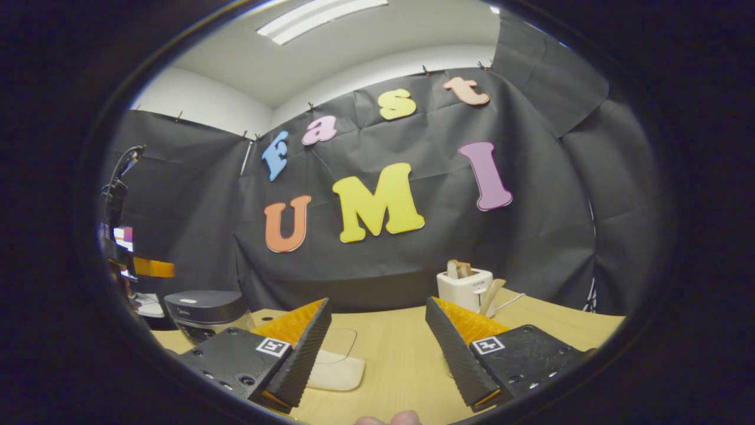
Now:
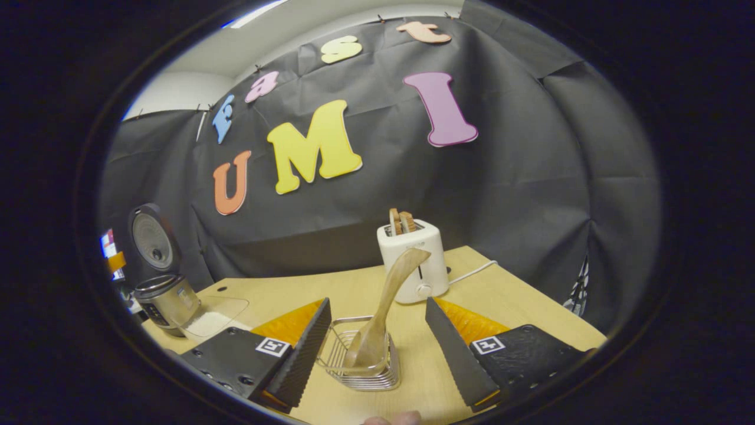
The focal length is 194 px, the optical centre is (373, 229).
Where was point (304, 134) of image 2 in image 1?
[372, 192]
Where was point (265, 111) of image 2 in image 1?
[327, 159]
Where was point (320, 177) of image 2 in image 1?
[386, 232]
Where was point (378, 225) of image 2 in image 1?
[436, 272]
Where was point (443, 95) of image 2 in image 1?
[488, 165]
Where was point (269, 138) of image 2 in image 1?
[334, 188]
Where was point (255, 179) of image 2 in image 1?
[315, 224]
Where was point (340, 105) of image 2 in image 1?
[405, 169]
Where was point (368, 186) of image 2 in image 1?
[428, 241]
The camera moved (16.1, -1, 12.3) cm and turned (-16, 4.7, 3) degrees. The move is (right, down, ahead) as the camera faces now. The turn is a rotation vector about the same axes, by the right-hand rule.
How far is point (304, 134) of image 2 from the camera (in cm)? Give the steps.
Same point in image 1: (372, 192)
Lens distortion: too large to triangulate
Estimated depth ≈ 58.8 cm
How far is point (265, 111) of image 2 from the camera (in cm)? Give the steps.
Same point in image 1: (327, 159)
Lens distortion: too large to triangulate
Estimated depth ≈ 62.1 cm
